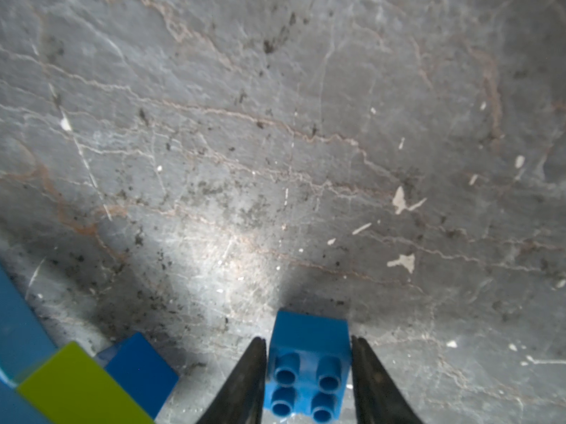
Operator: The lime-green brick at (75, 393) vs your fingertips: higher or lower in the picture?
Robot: lower
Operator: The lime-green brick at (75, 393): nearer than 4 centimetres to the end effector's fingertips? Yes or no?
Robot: no
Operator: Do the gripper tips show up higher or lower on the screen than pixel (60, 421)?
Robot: higher
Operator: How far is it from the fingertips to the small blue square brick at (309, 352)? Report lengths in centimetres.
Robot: 0.7 centimetres
